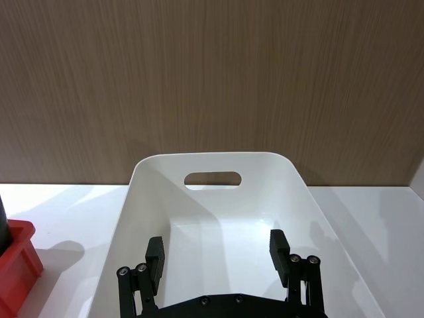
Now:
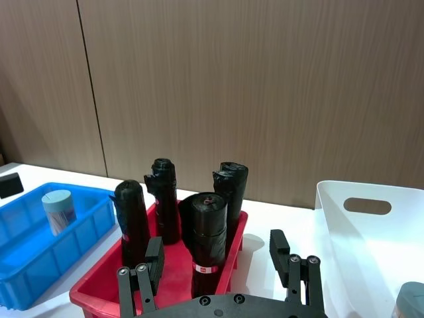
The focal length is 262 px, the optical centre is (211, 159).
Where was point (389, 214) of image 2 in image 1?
[239, 187]
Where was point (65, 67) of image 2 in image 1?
out of view
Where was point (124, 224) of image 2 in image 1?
out of view
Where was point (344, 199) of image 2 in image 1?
[185, 175]
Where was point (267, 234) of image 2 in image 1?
[94, 234]
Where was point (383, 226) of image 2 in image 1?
[235, 201]
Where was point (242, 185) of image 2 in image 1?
out of view
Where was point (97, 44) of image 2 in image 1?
out of view
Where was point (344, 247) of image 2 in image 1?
[190, 235]
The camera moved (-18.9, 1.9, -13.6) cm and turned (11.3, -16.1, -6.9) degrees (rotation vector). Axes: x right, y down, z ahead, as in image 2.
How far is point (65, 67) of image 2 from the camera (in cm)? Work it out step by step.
Match in image 1: out of view, so can't triangulate
Depth ≈ 66.1 cm
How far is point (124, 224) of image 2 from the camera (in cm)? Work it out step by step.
Match in image 1: out of view, so can't triangulate
Depth ≈ 35.2 cm
